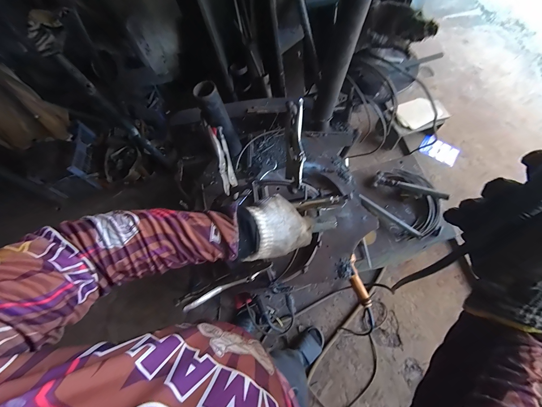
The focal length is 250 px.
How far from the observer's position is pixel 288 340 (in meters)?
1.202

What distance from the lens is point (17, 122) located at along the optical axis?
1.029 metres

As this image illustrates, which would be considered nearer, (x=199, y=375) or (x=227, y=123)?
(x=199, y=375)

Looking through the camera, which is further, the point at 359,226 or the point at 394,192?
the point at 394,192

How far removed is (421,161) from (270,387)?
1607mm

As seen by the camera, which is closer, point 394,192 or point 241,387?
point 241,387

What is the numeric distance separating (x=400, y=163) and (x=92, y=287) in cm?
95.4

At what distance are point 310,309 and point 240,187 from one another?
960mm

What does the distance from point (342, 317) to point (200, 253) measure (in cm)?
108.8

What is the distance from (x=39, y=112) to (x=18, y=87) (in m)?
0.098

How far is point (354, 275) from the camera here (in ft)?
2.480

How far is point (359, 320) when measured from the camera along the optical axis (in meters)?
1.196

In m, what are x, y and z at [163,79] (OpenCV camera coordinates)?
(-0.762, -0.879, 1.777)

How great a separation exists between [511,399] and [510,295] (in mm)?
97

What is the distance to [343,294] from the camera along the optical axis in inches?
48.89

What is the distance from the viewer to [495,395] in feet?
0.810

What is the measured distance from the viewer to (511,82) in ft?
5.922

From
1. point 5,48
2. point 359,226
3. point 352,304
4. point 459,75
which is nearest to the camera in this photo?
point 359,226

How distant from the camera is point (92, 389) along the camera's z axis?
0.674 ft

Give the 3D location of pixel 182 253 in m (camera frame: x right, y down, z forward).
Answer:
(-0.114, 0.064, 0.323)

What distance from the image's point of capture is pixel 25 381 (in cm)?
18.8

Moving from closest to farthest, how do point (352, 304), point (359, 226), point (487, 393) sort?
point (487, 393)
point (359, 226)
point (352, 304)

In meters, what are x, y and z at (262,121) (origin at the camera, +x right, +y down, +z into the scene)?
(-0.027, -0.251, 0.771)
